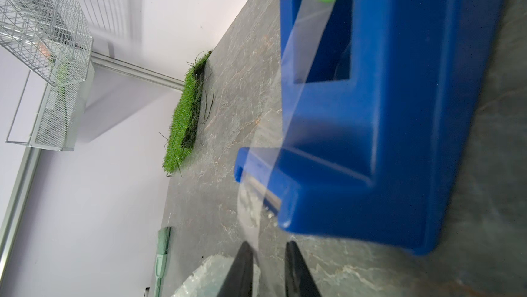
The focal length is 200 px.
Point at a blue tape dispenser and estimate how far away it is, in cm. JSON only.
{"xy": [383, 118], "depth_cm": 5.2}
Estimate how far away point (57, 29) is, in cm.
45.1
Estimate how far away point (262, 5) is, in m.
0.27
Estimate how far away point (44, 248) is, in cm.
60.2
